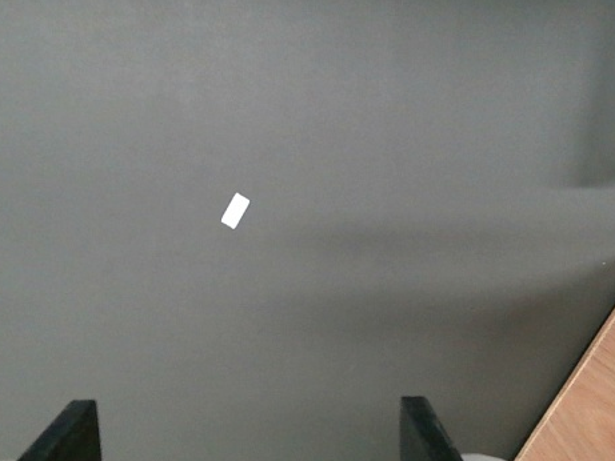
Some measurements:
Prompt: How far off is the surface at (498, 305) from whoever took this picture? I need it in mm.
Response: Close to 606 mm.

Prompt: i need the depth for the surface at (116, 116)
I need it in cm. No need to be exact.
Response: Roughly 53 cm from the viewpoint.

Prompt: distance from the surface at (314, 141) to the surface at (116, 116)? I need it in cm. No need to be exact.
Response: That's roughly 21 cm.

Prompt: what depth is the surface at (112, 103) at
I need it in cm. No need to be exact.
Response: I'd estimate 52 cm.

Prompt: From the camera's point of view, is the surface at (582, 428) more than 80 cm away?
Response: Nope

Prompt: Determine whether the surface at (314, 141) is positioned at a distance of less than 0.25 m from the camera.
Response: Nope

